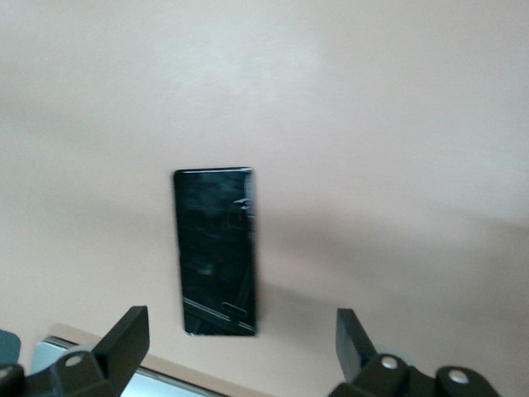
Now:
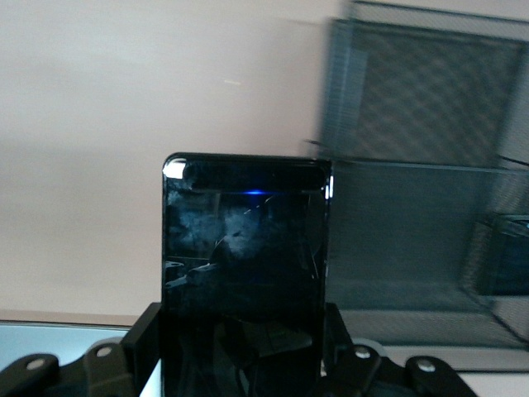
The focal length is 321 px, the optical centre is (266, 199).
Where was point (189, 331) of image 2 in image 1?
moved
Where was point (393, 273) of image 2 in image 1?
out of view
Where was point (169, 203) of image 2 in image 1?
moved
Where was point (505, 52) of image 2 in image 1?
out of view
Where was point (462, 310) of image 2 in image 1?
out of view
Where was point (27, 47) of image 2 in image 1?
[297, 30]
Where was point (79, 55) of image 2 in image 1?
[358, 51]
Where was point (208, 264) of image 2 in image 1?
moved
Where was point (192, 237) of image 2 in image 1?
moved
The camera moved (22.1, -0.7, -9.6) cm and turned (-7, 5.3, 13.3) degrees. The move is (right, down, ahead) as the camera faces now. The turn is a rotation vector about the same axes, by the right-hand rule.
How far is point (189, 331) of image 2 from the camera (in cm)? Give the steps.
Match in image 1: it moved, so can't triangulate
Estimated depth ≈ 15.5 cm
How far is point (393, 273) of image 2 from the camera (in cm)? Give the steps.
Match in image 1: out of view, so can't triangulate
Estimated depth ≈ 43.6 cm
